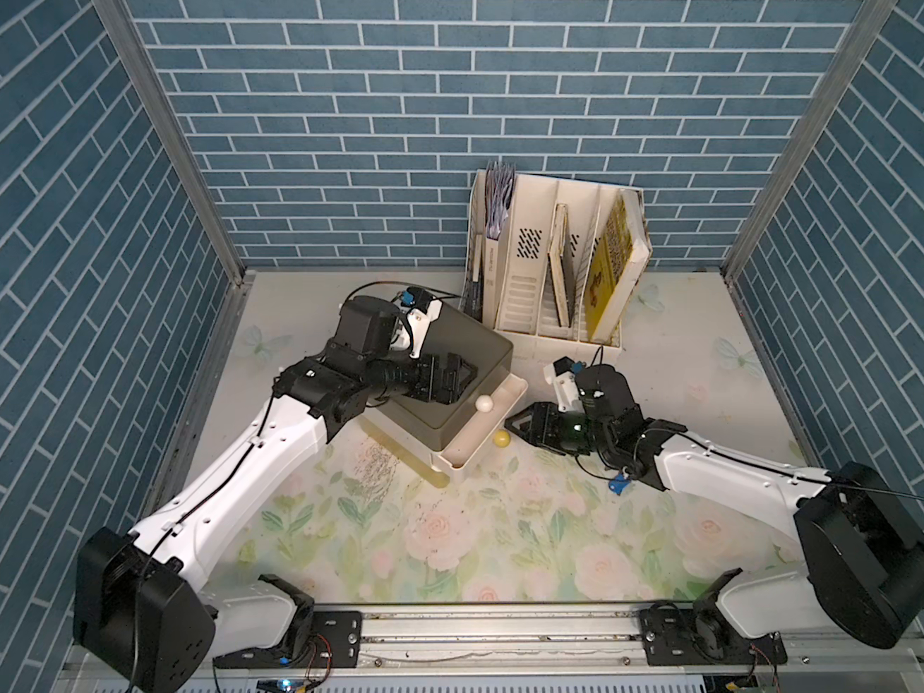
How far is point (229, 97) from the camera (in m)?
0.943
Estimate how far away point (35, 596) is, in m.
0.680
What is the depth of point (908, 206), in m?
0.776
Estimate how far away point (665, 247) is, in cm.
122.4
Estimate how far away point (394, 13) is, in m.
0.836
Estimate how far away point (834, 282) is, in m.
0.931
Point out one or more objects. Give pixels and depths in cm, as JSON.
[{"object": "yellow cover book", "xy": [623, 256], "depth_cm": 92.1}, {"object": "white file organizer rack", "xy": [548, 262], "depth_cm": 99.7}, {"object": "blue spine book", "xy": [482, 293], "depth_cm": 94.6}]
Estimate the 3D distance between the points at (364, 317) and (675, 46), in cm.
71.9
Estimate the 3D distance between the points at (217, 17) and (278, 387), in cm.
66.2
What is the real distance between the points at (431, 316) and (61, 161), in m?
0.565
